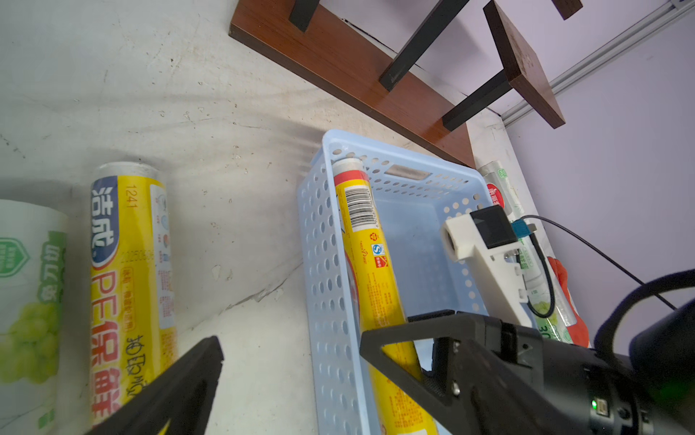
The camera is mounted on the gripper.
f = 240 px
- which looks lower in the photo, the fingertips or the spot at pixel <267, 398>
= the spot at pixel <267, 398>
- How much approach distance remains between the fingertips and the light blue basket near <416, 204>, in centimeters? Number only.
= 27.0
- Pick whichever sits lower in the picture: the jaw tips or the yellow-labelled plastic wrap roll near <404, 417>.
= the yellow-labelled plastic wrap roll near <404, 417>
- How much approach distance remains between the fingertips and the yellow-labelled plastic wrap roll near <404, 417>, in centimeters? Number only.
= 2.1
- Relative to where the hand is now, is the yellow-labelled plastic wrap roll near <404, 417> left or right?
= right
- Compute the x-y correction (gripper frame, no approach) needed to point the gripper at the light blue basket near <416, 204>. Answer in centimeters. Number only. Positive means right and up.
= (11.1, -6.4)
